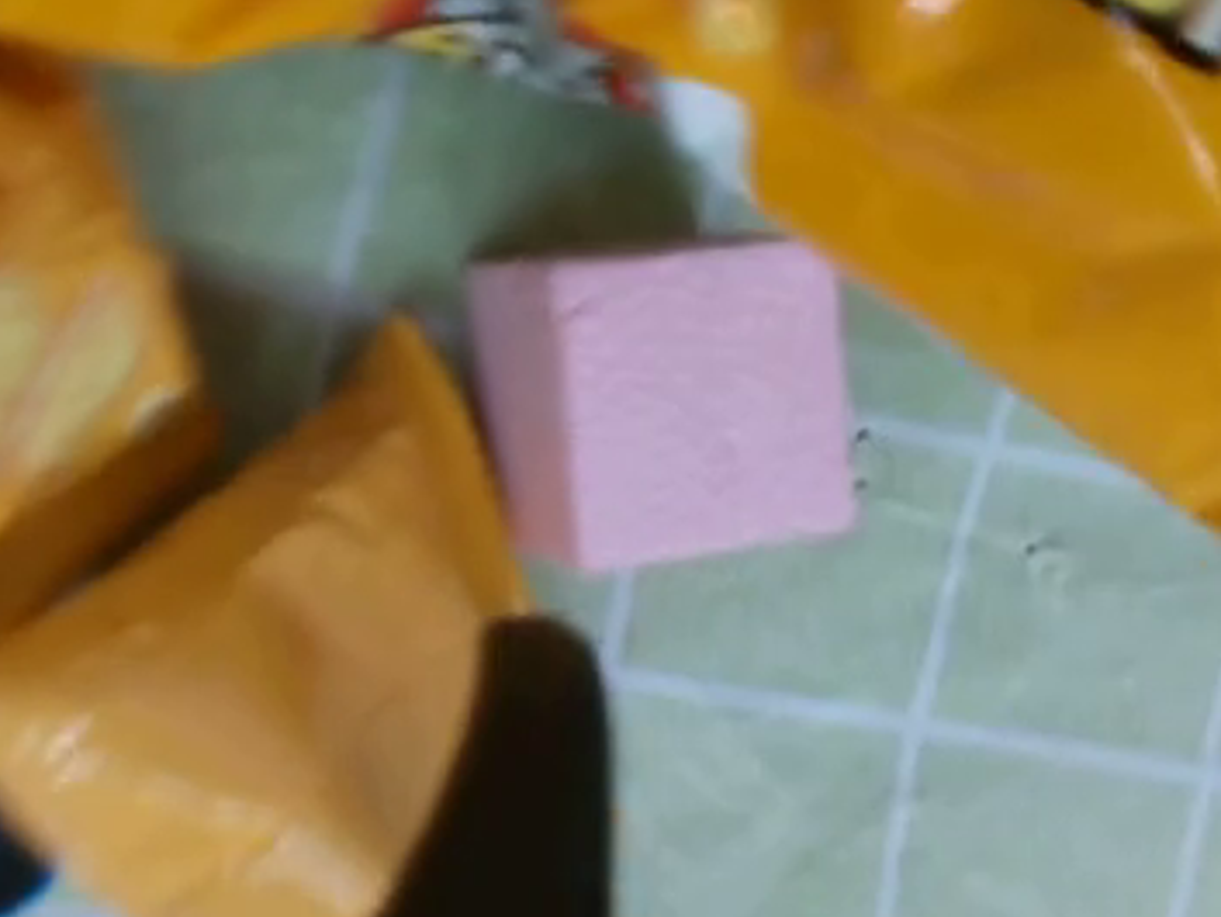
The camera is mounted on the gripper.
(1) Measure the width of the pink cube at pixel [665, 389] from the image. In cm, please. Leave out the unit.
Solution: 4.4
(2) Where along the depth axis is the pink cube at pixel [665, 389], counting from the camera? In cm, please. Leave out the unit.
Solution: 25.2
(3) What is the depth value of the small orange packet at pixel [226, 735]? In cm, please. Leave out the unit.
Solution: 23.2
